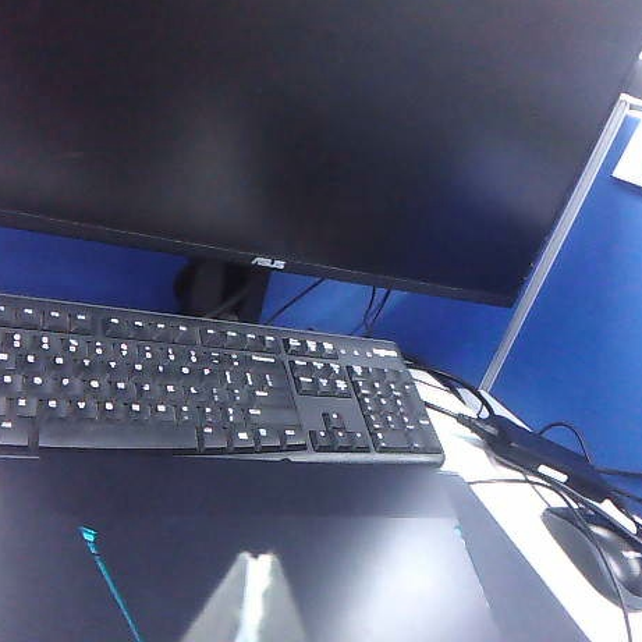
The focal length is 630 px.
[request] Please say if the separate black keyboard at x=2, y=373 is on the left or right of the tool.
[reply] Left.
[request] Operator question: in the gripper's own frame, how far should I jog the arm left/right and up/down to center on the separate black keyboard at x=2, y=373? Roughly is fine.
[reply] 0.21m to the left, 0.17m down.
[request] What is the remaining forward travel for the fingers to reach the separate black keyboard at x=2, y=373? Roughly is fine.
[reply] About 0.29m.
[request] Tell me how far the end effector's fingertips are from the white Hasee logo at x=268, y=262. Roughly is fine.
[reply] About 0.44m.
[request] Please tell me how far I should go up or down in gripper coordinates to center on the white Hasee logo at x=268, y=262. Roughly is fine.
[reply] 0.14m down.
